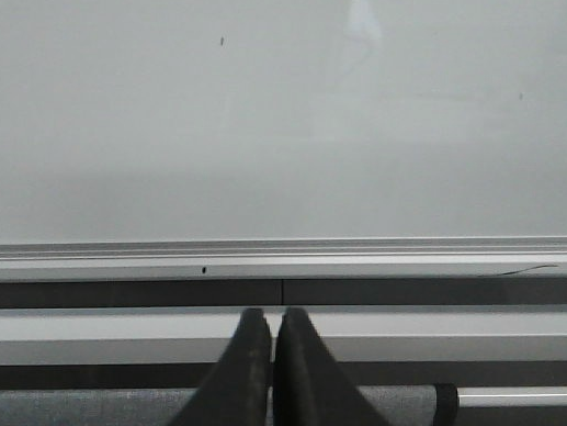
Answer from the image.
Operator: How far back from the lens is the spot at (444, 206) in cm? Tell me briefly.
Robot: That's 21.2 cm.
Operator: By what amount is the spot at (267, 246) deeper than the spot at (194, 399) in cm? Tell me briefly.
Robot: My estimate is 14.5 cm.
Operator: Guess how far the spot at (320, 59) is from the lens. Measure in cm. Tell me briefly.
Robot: Somewhere near 17.8 cm.
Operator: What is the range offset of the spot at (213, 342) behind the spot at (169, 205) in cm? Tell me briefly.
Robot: Just about 3.9 cm.
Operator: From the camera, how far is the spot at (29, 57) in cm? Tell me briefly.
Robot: 17.7 cm from the camera.
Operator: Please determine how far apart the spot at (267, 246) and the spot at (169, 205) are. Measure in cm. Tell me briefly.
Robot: roughly 4.3 cm
